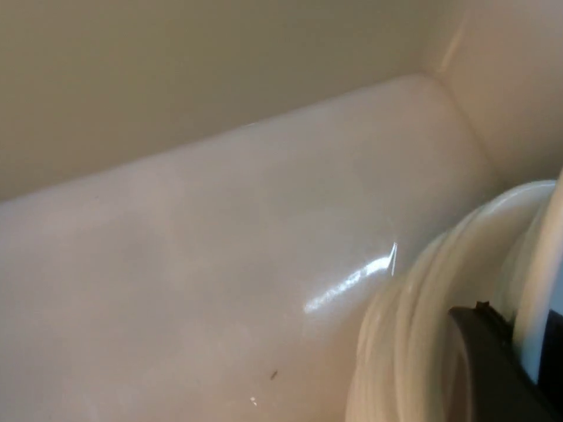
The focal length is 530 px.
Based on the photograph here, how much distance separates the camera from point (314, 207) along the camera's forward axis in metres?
0.266

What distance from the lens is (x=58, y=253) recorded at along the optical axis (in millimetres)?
251

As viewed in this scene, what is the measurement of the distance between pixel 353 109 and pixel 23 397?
21.0 centimetres

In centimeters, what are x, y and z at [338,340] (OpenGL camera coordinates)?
(2.6, -5.9, -24.0)

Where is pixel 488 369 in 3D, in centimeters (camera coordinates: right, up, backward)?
(3.6, -2.8, -9.2)

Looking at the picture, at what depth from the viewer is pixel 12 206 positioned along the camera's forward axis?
0.258 metres

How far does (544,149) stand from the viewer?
0.245 meters

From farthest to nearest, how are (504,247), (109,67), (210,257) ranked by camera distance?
(210,257) > (109,67) > (504,247)

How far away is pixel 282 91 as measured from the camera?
0.877ft

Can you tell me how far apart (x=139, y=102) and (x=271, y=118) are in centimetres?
7.6

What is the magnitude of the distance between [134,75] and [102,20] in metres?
0.031

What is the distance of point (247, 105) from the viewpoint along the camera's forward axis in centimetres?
26.7

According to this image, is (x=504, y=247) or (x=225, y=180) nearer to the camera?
(x=504, y=247)

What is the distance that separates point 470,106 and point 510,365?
214 millimetres

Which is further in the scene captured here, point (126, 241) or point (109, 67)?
point (126, 241)

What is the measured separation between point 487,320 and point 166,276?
0.170 m

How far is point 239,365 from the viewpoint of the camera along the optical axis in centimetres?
23.5

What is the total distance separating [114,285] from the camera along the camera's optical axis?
0.809 feet

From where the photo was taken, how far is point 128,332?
0.783 feet

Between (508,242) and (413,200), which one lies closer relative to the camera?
(508,242)

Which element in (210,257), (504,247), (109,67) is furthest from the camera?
(210,257)

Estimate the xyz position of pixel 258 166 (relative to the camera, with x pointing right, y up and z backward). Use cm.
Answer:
(-1.2, 2.3, -27.4)

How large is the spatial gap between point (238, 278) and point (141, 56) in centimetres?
10.6
